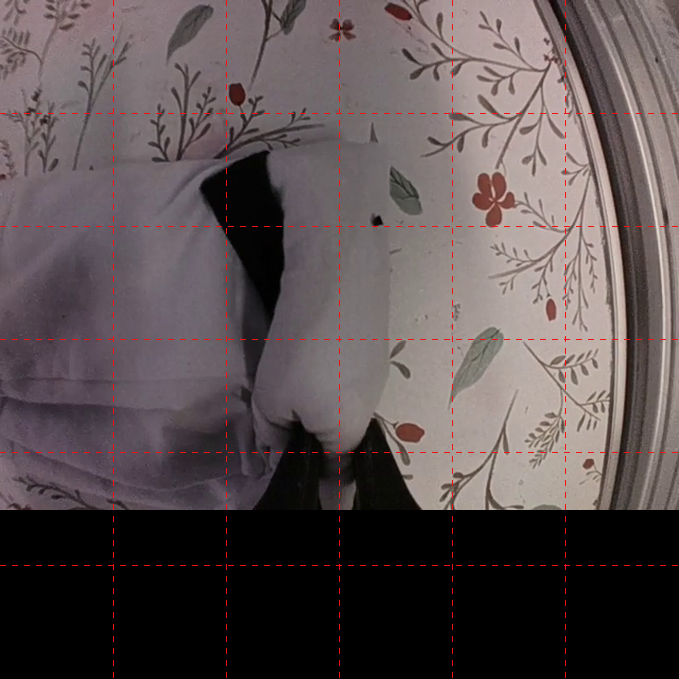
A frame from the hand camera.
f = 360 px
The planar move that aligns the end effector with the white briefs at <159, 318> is 2 inches left and 1 inch up.
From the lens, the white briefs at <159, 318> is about 3 inches away.
